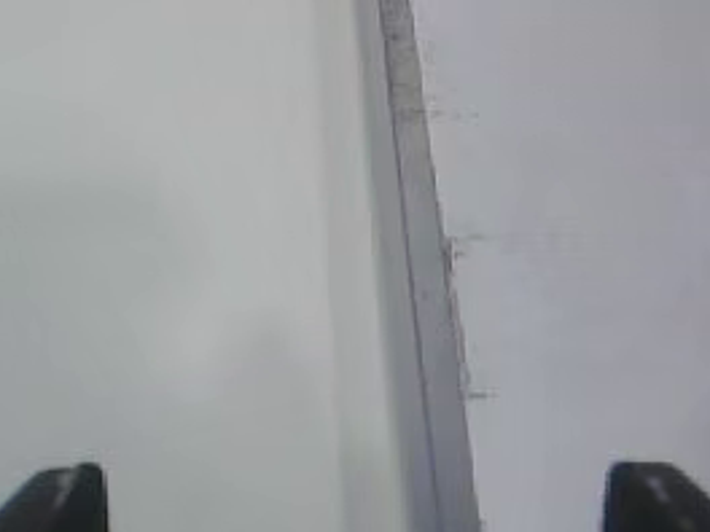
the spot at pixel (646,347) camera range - 36.7 centimetres
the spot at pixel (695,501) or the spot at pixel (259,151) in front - the spot at pixel (695,501)
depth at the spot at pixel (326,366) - 36.8 centimetres
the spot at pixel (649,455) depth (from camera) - 34.8 centimetres
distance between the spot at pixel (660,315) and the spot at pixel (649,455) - 4.4 centimetres
